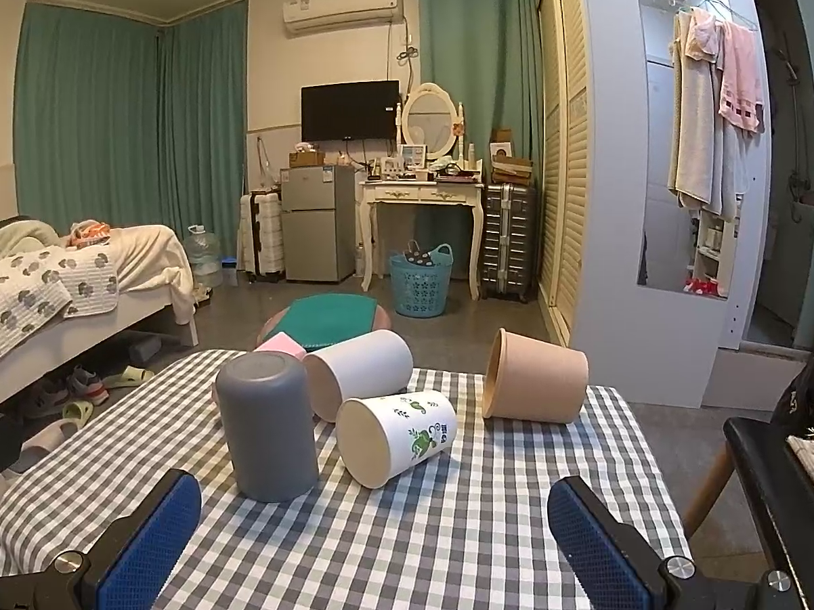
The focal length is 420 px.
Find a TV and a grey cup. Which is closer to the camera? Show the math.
TV: pixel (350, 111), depth ≈ 259.3 cm
Grey cup: pixel (269, 434), depth ≈ 27.8 cm
Comparison: 27.8 < 259.3
Closer to the camera: grey cup
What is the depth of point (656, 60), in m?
0.867
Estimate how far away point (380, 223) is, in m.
2.749
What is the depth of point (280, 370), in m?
0.280
